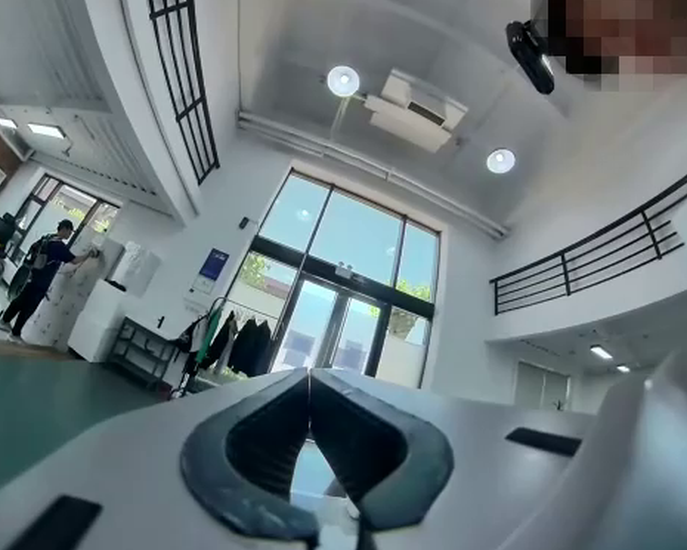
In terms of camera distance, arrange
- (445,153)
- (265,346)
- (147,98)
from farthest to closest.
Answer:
(445,153) → (265,346) → (147,98)

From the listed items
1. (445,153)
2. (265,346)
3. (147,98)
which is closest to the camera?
(147,98)

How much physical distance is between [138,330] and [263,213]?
267.5cm

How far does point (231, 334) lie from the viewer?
9.021 ft

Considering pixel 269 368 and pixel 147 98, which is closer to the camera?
pixel 147 98

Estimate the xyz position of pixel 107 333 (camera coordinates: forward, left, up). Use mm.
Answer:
(1936, 2988, -798)

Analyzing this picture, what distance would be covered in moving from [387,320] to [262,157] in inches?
156.98

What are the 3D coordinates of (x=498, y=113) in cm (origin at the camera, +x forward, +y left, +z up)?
(349.0, -314.4, 308.8)

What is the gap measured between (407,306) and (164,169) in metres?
4.367

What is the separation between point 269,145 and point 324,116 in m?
1.430

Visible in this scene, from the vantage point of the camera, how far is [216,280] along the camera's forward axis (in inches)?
119.21

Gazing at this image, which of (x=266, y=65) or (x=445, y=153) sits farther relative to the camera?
(x=445, y=153)

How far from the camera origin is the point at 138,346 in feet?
7.422

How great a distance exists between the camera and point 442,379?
376.4 cm

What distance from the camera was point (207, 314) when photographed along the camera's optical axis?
2802 mm

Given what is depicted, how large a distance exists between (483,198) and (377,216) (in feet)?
9.897

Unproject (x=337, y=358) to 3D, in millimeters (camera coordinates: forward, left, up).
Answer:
(3590, 77, -1365)

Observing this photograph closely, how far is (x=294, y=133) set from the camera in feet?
12.847

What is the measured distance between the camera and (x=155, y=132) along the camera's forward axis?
1611 millimetres

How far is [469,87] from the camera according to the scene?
324.5cm

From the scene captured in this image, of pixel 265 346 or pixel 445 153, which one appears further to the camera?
pixel 445 153

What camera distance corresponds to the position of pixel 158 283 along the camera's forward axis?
8.898 ft

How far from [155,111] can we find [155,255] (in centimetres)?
221.5
